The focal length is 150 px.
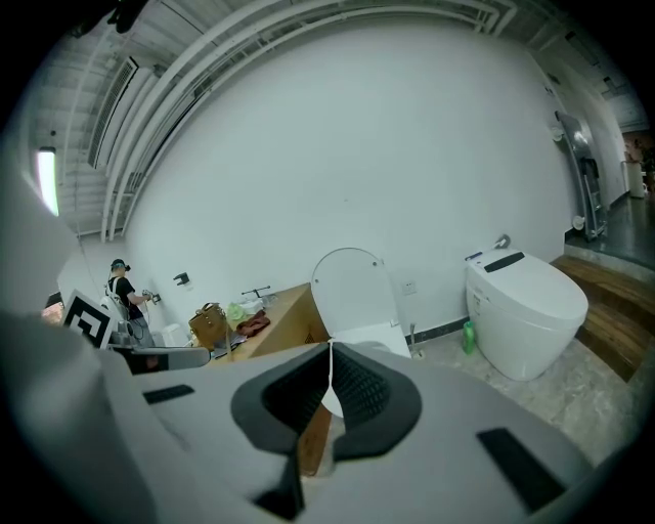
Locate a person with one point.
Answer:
[124,292]

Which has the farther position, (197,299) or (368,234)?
(197,299)

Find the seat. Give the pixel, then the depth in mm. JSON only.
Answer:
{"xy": [352, 290], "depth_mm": 686}

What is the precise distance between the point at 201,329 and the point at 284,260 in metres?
0.606

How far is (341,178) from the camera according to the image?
31.27 inches

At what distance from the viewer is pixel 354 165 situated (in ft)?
2.502

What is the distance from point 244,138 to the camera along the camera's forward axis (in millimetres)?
821

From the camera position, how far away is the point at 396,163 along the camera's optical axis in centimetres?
71.5

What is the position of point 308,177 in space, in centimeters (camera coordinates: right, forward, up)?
(-12.7, 82.4, 50.6)

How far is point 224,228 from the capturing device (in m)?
1.014

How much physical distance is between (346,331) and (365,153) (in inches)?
37.28

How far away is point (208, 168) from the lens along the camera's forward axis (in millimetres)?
924

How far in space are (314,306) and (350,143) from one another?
97.8 centimetres

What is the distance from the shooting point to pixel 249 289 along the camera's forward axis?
42.95 inches

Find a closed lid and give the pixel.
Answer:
(524,306)

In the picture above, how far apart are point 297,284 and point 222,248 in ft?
2.211

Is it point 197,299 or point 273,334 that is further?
point 197,299

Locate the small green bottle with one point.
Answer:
[469,338]

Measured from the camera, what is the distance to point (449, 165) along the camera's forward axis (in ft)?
2.130

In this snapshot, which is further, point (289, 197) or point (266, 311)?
point (289, 197)

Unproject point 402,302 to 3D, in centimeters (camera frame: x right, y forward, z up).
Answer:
(44.5, 89.2, -23.3)
